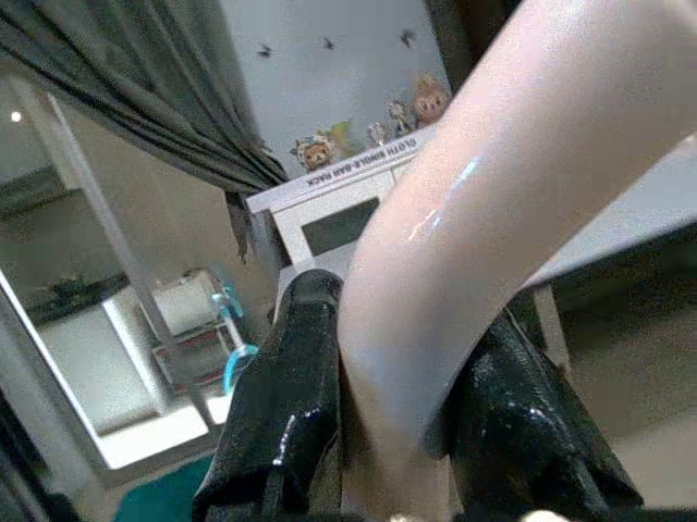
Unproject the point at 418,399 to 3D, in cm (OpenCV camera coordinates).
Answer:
(1.0, 2.1, 6.3)

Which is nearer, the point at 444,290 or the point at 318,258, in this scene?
the point at 444,290

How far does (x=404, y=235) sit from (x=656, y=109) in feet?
0.15

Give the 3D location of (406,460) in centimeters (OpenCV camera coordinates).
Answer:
(0.9, 3.2, 6.9)

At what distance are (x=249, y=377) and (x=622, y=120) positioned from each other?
0.07 metres

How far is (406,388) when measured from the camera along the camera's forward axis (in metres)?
0.06

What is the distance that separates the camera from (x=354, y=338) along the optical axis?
0.06 metres

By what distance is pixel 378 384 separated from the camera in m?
0.06

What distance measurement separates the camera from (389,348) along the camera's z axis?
0.06 meters

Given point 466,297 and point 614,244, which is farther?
point 614,244

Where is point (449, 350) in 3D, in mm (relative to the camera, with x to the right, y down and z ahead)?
(14, 13, 61)

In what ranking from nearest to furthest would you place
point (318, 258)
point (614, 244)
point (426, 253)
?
point (426, 253) < point (614, 244) < point (318, 258)

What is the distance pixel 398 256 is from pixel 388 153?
40.59 inches

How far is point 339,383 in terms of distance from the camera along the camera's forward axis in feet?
0.21

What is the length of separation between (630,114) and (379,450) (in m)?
0.07

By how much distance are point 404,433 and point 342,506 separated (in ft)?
0.06

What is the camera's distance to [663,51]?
6.7cm

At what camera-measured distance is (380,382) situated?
0.208 feet

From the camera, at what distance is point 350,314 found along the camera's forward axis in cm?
6.5

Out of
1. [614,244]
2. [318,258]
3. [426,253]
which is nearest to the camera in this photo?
[426,253]

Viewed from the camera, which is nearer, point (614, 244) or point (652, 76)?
point (652, 76)

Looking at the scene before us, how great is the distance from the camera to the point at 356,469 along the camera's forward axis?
0.07m
